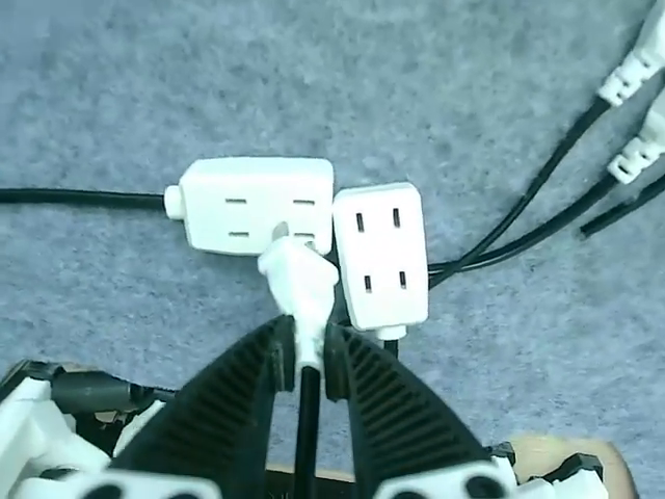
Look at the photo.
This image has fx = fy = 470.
The actual distance between the carpet at (540, 364) and the surface at (416, 274) is close to 9.8 centimetres.
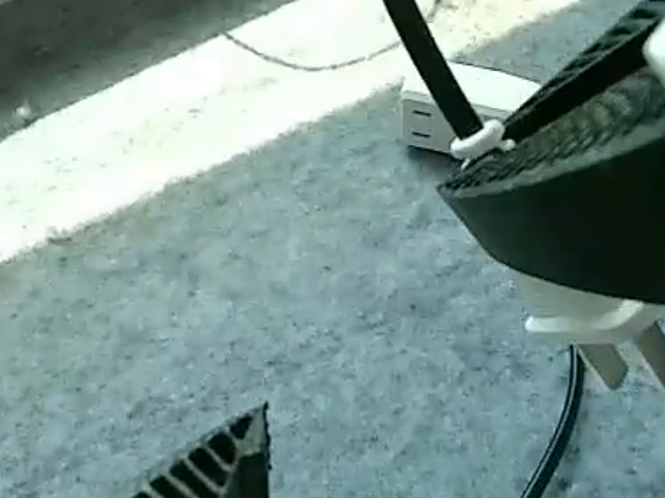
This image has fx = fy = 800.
The actual distance between the surface at (45, 282) and the surface at (616, 240) is close to 26.4 centimetres.
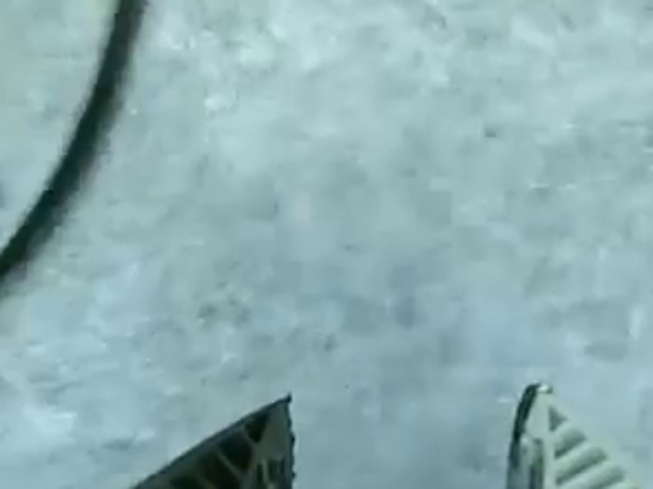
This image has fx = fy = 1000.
The actual distance between the surface at (554, 43) and the surface at (346, 12) is close to 2.9 centimetres.
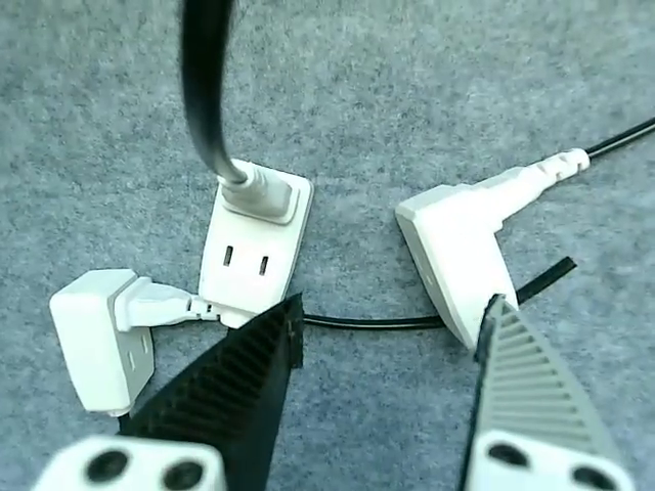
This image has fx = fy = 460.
The actual distance between the angled white plug at (461, 257) and the white outlet tap at (251, 257) is close to 6.4 centimetres.
